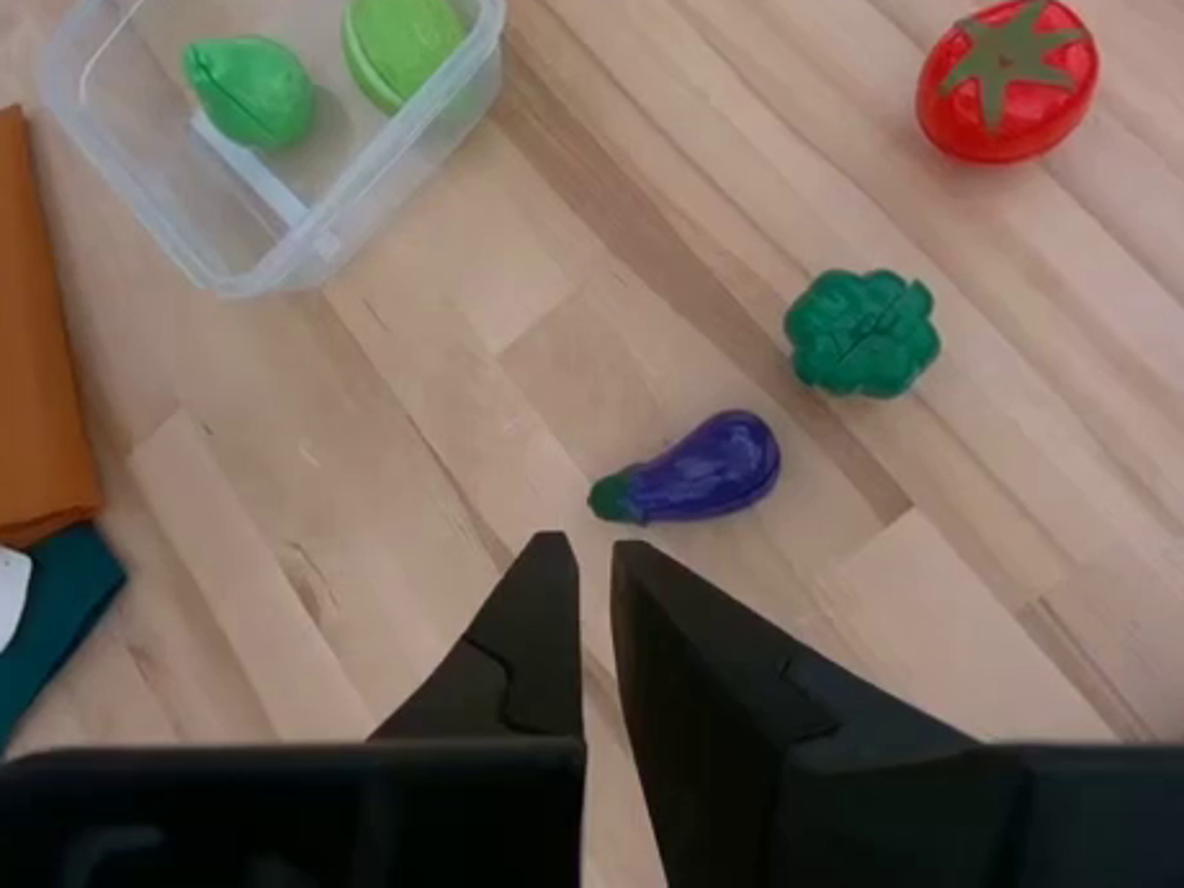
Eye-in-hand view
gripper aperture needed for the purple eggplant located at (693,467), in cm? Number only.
2.9
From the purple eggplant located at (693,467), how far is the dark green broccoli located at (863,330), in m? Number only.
0.075
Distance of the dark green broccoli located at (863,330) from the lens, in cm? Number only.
27.5
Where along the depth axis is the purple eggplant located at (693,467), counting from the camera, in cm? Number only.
30.8
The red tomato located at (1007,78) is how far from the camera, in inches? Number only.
10.9
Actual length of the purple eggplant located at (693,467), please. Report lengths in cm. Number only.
6.3
